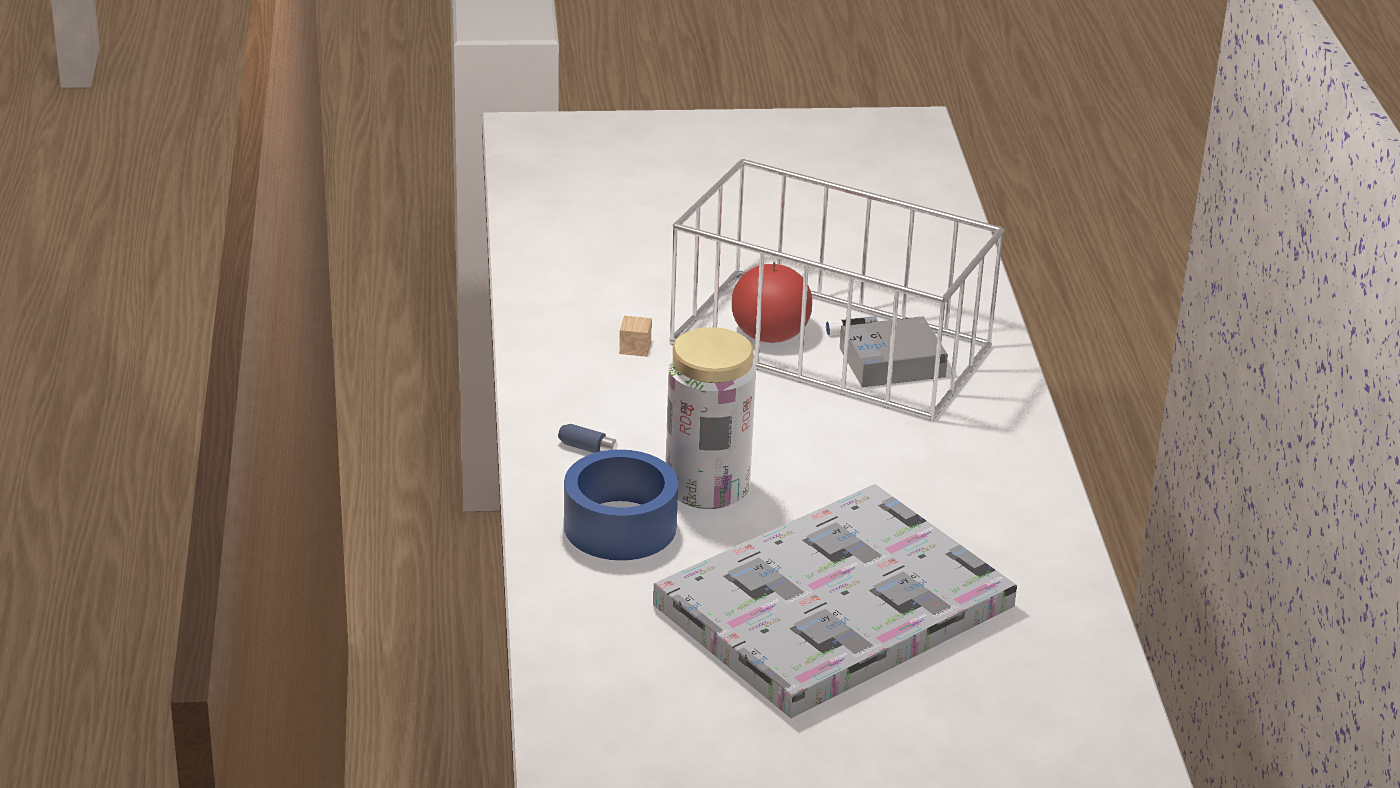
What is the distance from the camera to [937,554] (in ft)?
7.47

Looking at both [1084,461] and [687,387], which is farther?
[1084,461]

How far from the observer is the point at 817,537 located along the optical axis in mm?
2292

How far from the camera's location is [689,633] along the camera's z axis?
7.255 ft

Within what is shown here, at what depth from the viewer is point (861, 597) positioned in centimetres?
222.4

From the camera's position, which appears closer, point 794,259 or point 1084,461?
point 794,259

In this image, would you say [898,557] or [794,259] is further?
[794,259]

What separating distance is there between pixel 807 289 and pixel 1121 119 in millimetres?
2252

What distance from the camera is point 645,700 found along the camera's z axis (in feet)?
7.03

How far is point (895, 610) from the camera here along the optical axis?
7.253 feet

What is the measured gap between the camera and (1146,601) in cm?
341.5

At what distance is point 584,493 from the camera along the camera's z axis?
2.34 m

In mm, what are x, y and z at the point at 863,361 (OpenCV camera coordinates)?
(155, -31, 2525)

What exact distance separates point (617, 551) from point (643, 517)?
0.132 feet

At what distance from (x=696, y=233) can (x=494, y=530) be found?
1.20 metres

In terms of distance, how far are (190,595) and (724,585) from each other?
2.508ft

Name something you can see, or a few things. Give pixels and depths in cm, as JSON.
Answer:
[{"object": "box", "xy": [906, 351], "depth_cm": 254.2}]

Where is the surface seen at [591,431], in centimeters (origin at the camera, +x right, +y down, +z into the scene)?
(-9.9, 3.4, 242.4)
